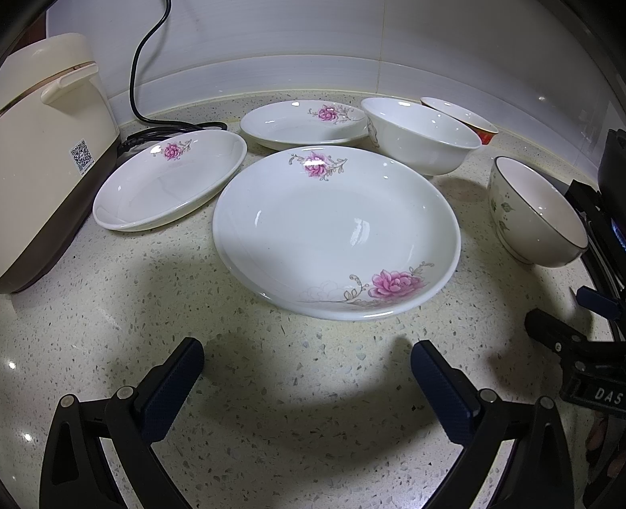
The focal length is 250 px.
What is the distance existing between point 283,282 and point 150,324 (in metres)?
0.081

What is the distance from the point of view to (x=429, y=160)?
167 mm

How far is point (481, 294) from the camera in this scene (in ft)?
0.435

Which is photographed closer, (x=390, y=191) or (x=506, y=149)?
(x=390, y=191)

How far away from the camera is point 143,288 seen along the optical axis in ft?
0.423

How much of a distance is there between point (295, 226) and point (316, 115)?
22.5 cm

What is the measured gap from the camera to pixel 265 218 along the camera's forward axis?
152mm

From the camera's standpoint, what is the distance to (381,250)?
14.1 cm

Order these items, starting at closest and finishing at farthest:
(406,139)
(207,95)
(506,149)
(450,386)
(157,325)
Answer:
(450,386) < (157,325) < (406,139) < (207,95) < (506,149)

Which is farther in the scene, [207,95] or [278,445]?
[207,95]

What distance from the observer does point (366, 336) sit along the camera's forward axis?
11.6 centimetres

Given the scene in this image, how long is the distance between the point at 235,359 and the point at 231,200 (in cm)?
8.9

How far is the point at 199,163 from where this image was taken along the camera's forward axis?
0.226 m

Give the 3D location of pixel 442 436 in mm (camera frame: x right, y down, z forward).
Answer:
(62, 84, 81)

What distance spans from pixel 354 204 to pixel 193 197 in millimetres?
110

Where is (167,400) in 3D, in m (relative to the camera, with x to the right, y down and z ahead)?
(-0.051, 0.050, 0.065)

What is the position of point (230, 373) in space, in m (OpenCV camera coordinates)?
(-0.038, 0.055, 0.101)

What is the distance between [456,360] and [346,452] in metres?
0.073

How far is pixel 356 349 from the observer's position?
112 mm

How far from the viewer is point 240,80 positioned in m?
0.264

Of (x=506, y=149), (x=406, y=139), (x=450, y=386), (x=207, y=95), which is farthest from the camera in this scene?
(x=506, y=149)

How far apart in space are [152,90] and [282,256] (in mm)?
340

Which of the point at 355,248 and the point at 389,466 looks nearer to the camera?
the point at 389,466
